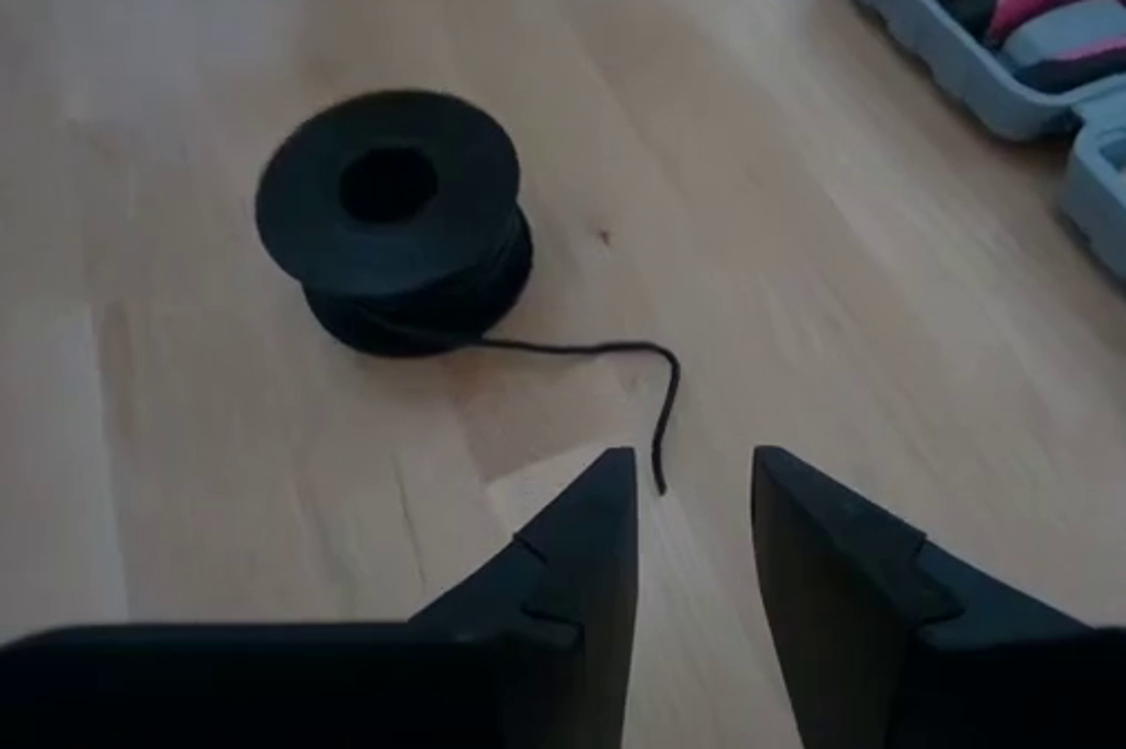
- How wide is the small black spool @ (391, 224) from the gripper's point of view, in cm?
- 6.0 centimetres
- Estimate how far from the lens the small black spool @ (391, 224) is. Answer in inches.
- 6.8 inches
